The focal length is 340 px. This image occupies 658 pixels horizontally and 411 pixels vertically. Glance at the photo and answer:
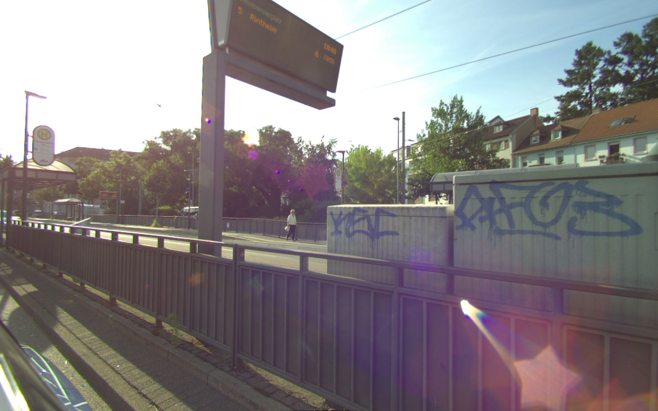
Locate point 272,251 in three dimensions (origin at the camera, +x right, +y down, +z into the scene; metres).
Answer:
(-2.13, 1.89, 14.15)

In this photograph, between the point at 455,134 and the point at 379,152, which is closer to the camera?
the point at 379,152

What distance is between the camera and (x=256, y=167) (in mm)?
39433

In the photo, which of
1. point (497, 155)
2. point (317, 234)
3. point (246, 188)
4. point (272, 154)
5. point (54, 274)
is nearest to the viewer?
point (54, 274)

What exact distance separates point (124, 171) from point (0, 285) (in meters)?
61.8

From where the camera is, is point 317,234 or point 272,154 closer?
point 317,234

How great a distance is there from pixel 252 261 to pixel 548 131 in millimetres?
49346

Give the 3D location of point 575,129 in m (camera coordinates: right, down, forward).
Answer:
(31.01, -8.99, 42.09)

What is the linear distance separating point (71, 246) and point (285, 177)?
33.0 meters

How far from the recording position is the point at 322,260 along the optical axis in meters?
11.3

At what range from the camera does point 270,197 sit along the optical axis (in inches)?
1619

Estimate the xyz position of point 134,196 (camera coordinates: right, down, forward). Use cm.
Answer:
(-3245, -128, 5870)

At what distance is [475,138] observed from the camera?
42.1m

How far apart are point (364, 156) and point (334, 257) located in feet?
66.5

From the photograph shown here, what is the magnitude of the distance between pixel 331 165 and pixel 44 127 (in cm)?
4096

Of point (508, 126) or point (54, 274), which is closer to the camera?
point (54, 274)

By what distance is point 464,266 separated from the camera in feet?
33.2

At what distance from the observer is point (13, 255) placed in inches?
381

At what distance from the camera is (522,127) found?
4813 cm

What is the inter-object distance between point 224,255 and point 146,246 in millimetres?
5347

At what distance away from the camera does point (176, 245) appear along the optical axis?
16.3m

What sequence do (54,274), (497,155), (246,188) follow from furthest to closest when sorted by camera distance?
1. (497,155)
2. (246,188)
3. (54,274)

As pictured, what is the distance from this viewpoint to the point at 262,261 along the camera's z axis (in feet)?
36.4
